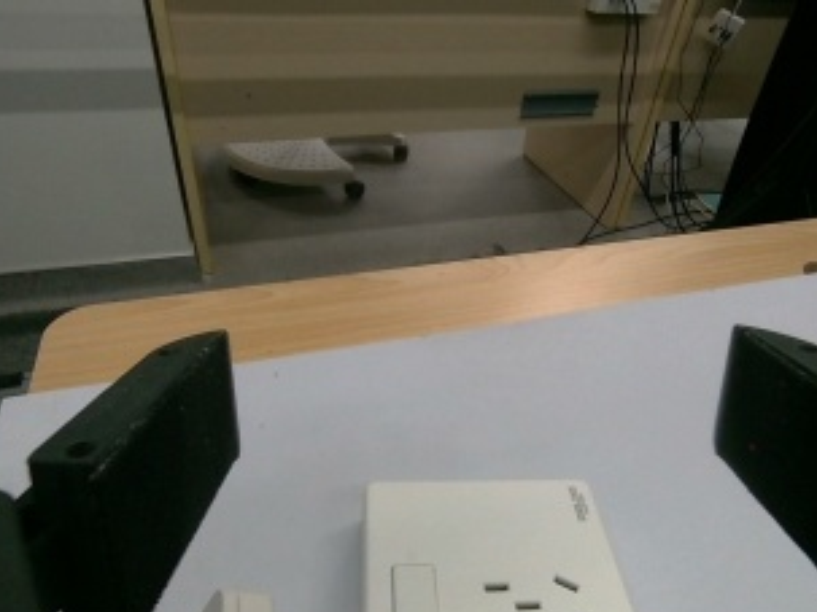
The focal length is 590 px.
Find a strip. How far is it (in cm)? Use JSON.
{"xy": [494, 567], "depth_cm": 19.4}
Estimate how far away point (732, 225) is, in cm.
149.3
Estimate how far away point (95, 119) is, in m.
1.152
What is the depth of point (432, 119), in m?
1.394
